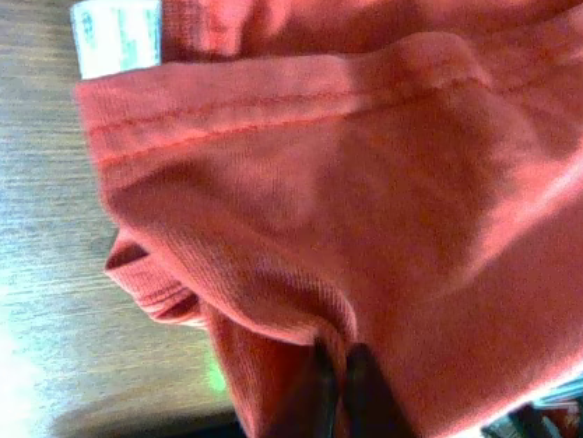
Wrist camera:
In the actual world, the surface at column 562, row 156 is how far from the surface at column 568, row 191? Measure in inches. Best guess: 0.8 inches.
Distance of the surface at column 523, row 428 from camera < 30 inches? Yes.
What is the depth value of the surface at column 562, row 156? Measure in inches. It's roughly 6.9 inches from the lens.
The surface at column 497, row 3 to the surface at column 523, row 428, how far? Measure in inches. That's roughly 13.7 inches.
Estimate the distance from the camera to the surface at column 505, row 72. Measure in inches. Approximately 6.8 inches.
